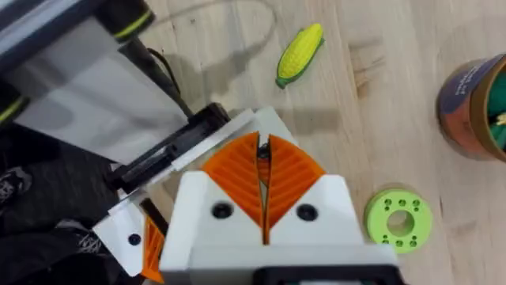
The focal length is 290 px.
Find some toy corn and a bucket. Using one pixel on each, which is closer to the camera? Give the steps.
Toy corn: at (300, 51), depth ≈ 36.2 cm
Bucket: at (478, 95), depth ≈ 31.4 cm
Comparison: 31.4 < 36.2
Closer to the camera: bucket
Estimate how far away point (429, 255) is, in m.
0.423
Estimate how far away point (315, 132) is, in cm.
40.5
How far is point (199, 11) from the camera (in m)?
0.387
